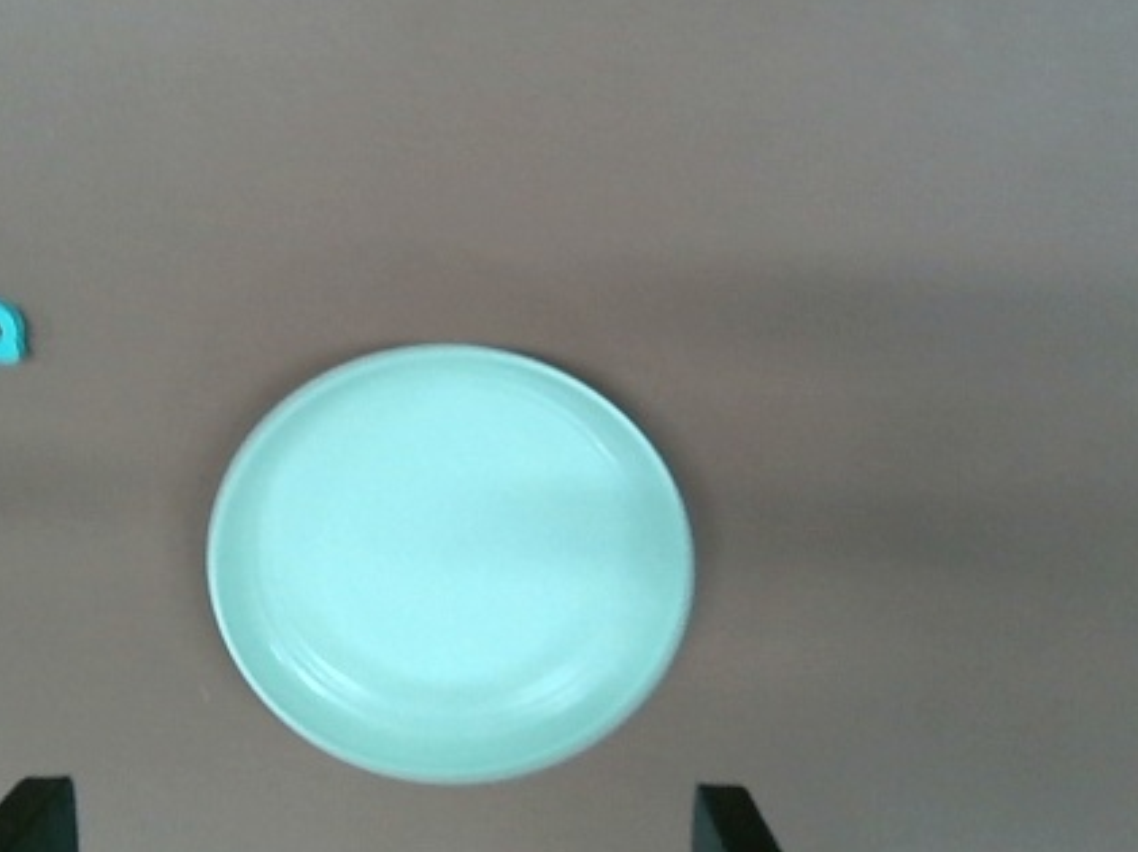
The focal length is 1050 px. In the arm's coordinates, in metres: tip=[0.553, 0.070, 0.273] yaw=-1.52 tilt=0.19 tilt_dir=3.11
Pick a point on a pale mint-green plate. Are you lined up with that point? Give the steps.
Pale mint-green plate: pixel (452, 569)
Spot straight below the gripper: (439, 373)
Gap right in the image: about 0.003 m
Gap up in the image: about -0.089 m
Image right, in the arm's axes = (cos(yaw), sin(yaw)) = (cos(-1.52), sin(-1.52)) = (0.051, -0.999)
Image up, in the arm's axes = (-sin(yaw), cos(yaw)) = (0.999, 0.051)
Move = gap right * image right + gap up * image up = 0.003 * (0.051, -0.999) + (-0.089) * (0.999, 0.051) = (-0.089, -0.008) m
New position = tip + move = (0.553, 0.070) + (-0.089, -0.008) = (0.464, 0.062) m
Length of the move = sqrt((-0.089)^2 + (-0.008)^2) = 0.089 m
Lined up (within 0.02 m)? 0.089 >= 0.02, so no
